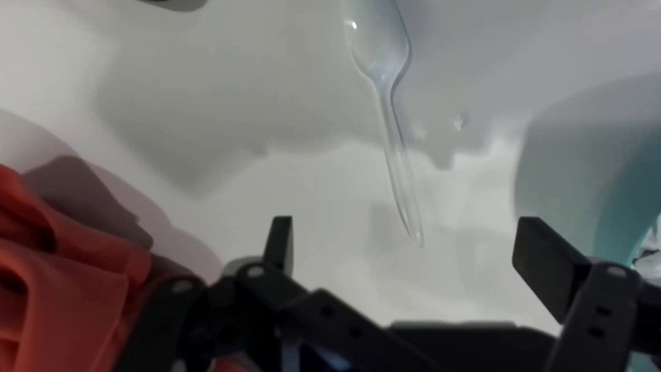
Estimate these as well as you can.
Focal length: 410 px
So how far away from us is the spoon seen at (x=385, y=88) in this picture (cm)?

The camera is 20.2 cm from the spoon seen at (x=385, y=88).

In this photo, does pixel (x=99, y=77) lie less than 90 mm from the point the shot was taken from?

no

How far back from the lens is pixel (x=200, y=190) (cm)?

That's 23.4 cm.

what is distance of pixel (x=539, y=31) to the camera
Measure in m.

It's roughly 0.187 m from the lens.

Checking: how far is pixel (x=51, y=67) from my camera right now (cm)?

That's 21.6 cm.

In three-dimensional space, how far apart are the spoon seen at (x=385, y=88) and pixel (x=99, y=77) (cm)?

About 14.9 cm.

